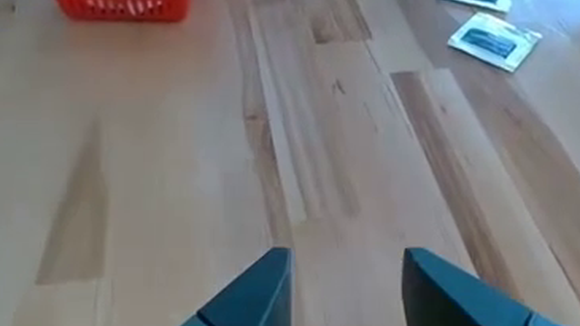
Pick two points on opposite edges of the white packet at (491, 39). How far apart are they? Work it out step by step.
Physical span: about 5.3 cm
Opposite edges: (460, 27), (527, 53)
Span in the image = sqrt((527 - 460)^2 + (53 - 27)^2) = 72 px
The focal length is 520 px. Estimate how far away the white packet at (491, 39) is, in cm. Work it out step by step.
Distance from the camera = focal length * physical span / span in the image = 520 * 5.3 / 72 = 38.3 cm
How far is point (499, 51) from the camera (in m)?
0.379
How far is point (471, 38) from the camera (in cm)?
38.7
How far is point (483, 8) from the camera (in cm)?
41.7
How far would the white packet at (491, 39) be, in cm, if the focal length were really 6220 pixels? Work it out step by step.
Distance from the camera = focal length * physical span / span in the image = 6220 * 5.3 / 72 = 457.9 cm
